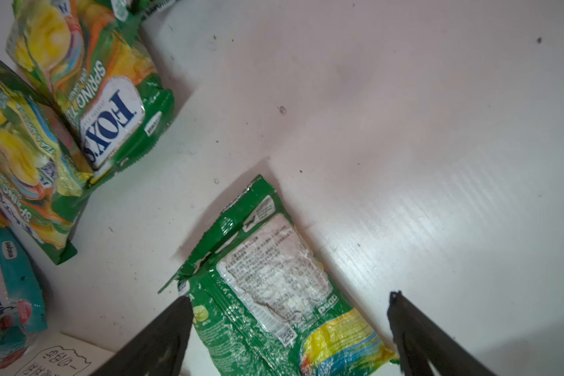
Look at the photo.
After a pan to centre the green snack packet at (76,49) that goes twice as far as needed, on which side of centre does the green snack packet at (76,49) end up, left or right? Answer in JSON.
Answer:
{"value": "right"}
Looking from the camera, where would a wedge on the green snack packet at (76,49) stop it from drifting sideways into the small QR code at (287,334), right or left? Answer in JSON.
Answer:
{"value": "right"}
